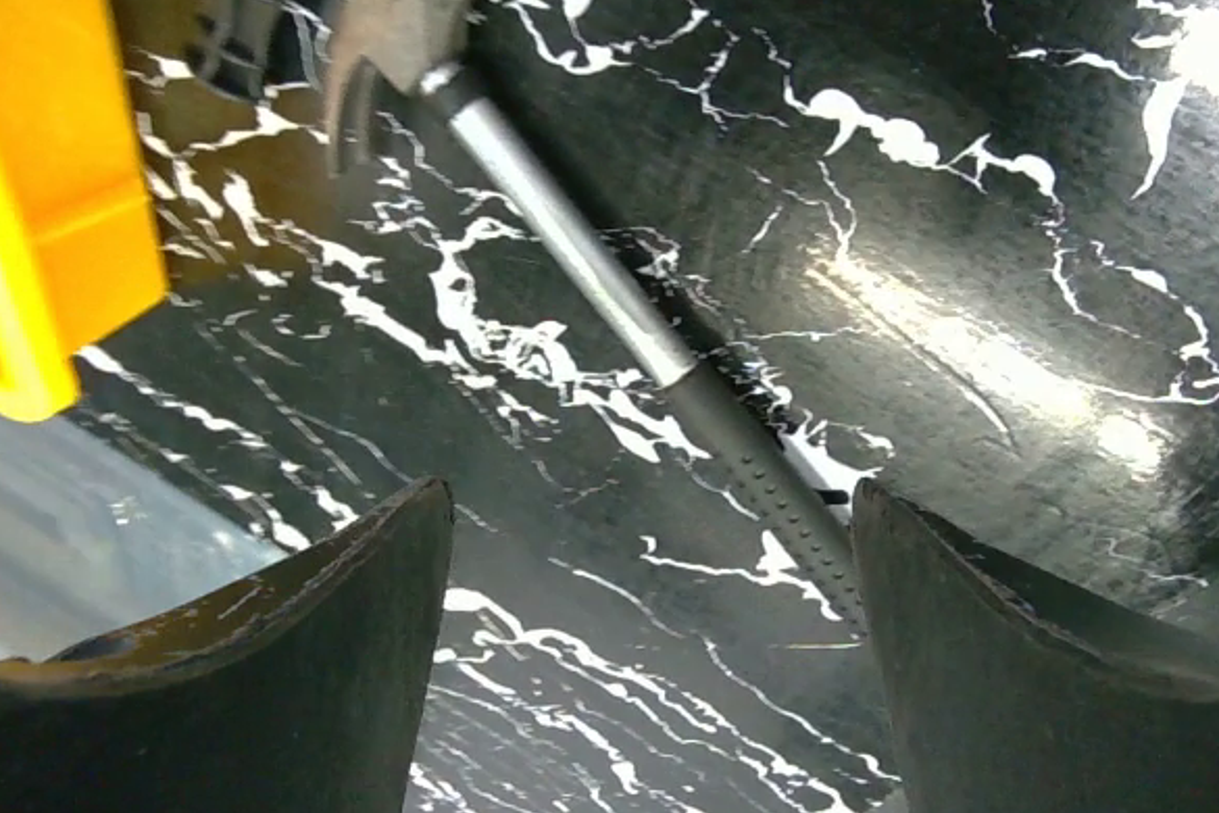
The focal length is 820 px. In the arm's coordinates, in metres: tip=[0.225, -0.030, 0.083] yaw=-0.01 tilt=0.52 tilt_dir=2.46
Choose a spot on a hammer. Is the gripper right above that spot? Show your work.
Hammer: at (403, 17)
Going straight down, the gripper lands at: (774, 332)
Error right in the picture: about -0.082 m
Error up in the picture: about 0.072 m
Picture right, in the arm's axes = (cos(yaw), sin(yaw)) = (cos(-0.01), sin(-0.01)) = (1.000, -0.010)
Picture up, in the arm's axes = (-sin(yaw), cos(yaw)) = (0.010, 1.000)
Move = error right * picture right + error up * picture up = -0.082 * (1.000, -0.010) + 0.072 * (0.010, 1.000) = (-0.081, 0.073) m
Goal = tip + move = (0.225, -0.030) + (-0.081, 0.073) = (0.144, 0.043) m
Distance to move = sqrt((-0.081)^2 + 0.073^2) = 0.109 m
Lined up (within 0.02 m)? 0.109 >= 0.02, so no
